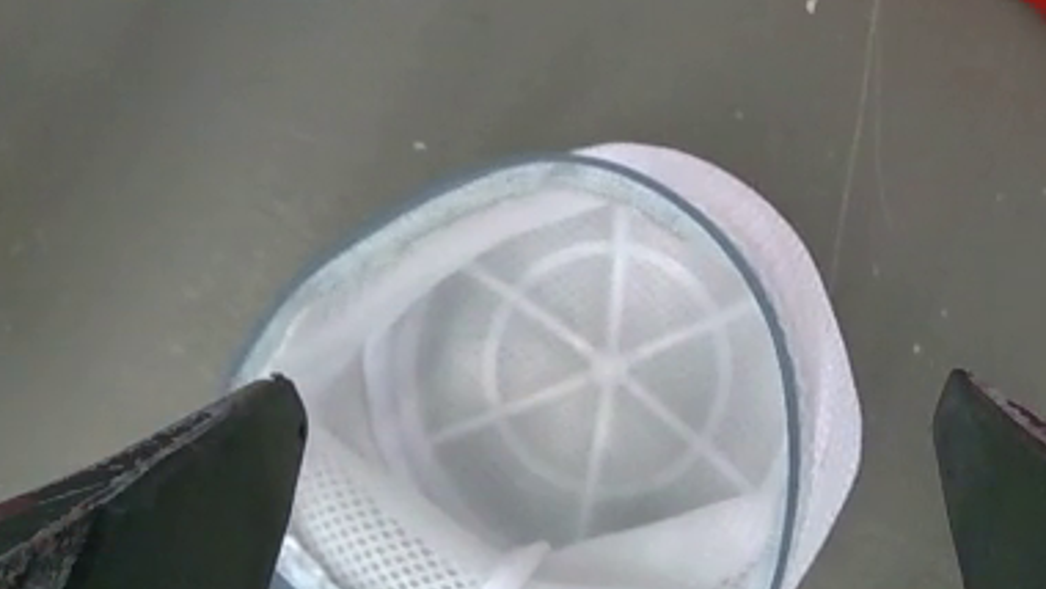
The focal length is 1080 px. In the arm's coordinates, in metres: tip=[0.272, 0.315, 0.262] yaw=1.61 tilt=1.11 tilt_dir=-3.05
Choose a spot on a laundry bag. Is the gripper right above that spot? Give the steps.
Laundry bag: at (573, 375)
Where the gripper would land: (690, 470)
Offset right in the picture: about -0.043 m
Offset up in the picture: about 0.034 m
Picture right, in the arm's axes = (cos(yaw), sin(yaw)) = (cos(1.61), sin(1.61)) = (-0.039, 0.999)
Picture up, in the arm's axes = (-sin(yaw), cos(yaw)) = (-0.999, -0.039)
Move = offset right * picture right + offset up * picture up = -0.043 * (-0.039, 0.999) + 0.034 * (-0.999, -0.039) = (-0.032, -0.044) m
Goal = tip + move = (0.272, 0.315) + (-0.032, -0.044) = (0.240, 0.271) m
Distance to move = sqrt((-0.032)^2 + (-0.044)^2) = 0.054 m
Lined up (within 0.02 m)? 0.054 >= 0.02, so no
